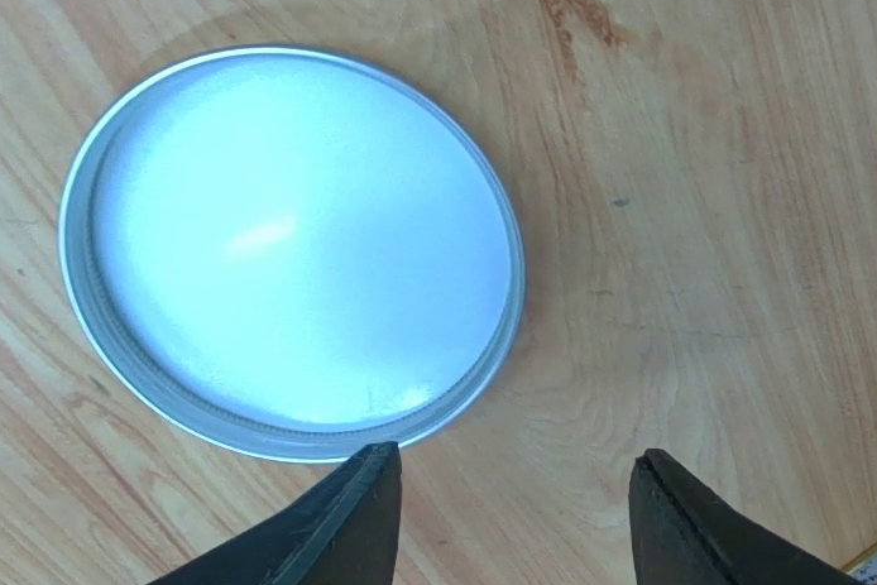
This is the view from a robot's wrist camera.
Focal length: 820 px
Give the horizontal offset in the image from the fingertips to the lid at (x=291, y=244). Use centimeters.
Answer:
4.3cm left, more or less.
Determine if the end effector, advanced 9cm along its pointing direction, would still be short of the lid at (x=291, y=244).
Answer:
no
